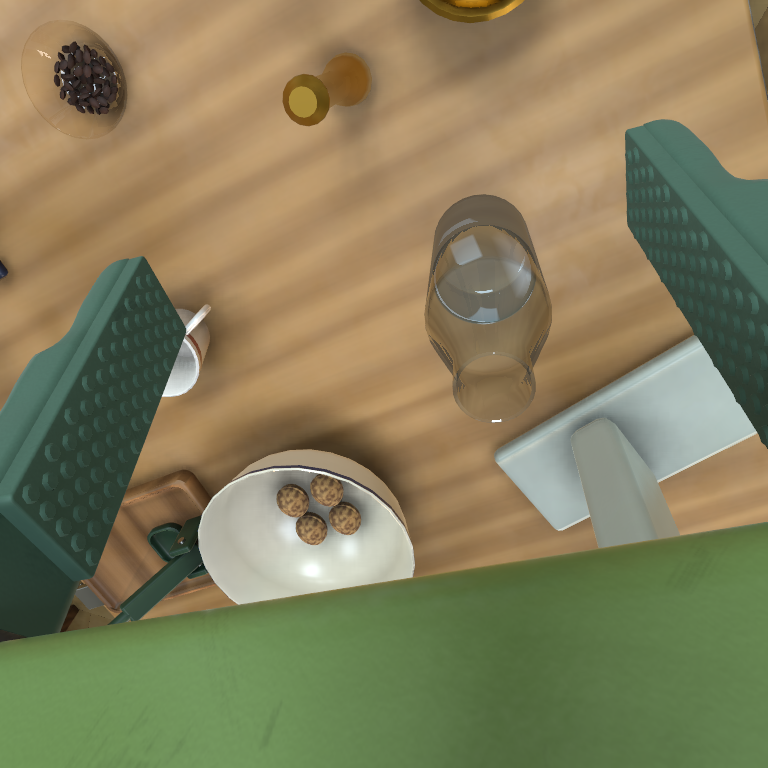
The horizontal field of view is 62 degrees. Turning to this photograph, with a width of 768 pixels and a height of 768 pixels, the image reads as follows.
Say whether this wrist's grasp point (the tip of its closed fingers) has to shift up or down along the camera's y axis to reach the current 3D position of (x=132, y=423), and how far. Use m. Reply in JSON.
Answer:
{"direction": "down", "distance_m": 0.039}

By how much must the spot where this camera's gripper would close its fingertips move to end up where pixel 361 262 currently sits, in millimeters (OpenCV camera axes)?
(-20, -77, 430)

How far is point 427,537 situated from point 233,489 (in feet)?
0.73

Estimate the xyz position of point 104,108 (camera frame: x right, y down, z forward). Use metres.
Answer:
(-0.225, -0.221, 0.516)

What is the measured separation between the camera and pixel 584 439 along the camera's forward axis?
0.58 m

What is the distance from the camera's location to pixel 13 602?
3.66 inches

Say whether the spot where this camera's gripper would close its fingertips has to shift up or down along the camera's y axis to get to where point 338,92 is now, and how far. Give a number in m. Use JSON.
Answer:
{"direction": "up", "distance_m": 0.153}

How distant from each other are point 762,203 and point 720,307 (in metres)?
0.02

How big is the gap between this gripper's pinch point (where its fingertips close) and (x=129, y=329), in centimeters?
5.7

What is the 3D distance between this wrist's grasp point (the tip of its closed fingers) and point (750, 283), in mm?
78

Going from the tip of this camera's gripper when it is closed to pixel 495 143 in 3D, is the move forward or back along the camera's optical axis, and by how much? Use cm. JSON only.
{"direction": "forward", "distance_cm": 37.0}

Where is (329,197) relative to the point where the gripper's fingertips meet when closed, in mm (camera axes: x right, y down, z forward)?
(-46, -127, 405)

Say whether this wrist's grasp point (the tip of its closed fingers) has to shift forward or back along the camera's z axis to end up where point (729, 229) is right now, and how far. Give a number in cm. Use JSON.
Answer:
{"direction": "back", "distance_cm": 4.9}

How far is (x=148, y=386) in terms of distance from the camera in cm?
13.5

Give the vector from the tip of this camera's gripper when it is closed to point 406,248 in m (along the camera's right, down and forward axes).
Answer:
(0.020, -0.087, 0.420)

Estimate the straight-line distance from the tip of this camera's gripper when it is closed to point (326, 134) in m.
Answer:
0.42

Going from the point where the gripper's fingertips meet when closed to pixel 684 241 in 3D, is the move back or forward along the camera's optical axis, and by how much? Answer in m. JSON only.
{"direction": "back", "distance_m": 0.038}

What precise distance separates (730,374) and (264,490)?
2.091 feet

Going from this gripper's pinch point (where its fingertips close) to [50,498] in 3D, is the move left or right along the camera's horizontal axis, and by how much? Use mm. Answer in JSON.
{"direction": "left", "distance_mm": 52}

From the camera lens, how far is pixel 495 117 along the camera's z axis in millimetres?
504
